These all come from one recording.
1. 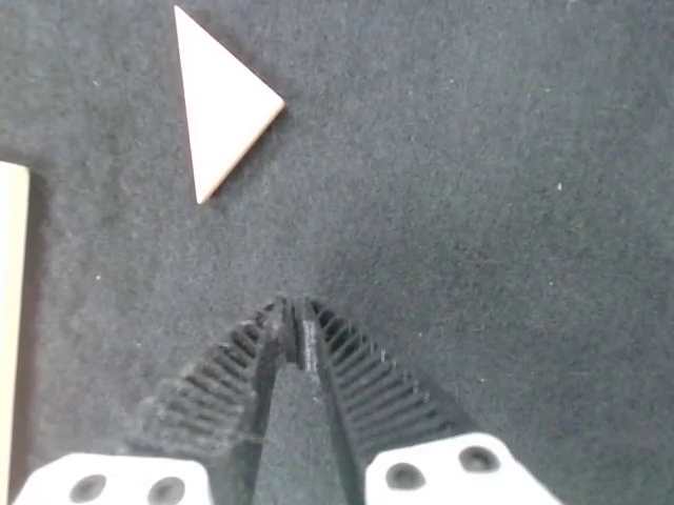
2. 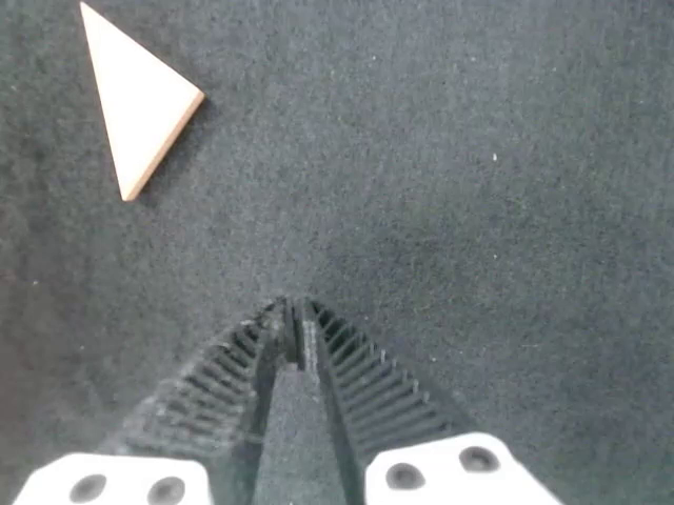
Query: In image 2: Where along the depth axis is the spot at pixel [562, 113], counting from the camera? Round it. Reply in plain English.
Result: About 13 centimeters from the camera.
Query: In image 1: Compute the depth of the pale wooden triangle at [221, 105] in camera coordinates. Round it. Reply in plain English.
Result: Roughly 12 centimeters.
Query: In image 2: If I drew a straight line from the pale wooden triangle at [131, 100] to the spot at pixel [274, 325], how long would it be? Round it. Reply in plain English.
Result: roughly 7 centimeters
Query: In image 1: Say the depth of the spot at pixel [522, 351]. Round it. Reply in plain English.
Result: It's about 14 centimeters away.
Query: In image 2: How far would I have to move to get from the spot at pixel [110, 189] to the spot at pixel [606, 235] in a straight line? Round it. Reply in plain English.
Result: 14 centimeters
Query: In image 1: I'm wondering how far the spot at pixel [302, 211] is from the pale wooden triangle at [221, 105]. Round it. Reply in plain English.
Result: approx 3 centimeters
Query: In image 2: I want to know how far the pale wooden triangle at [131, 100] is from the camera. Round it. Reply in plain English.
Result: Roughly 12 centimeters.
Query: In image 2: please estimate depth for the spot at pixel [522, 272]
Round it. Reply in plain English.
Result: Estimated at 14 centimeters.
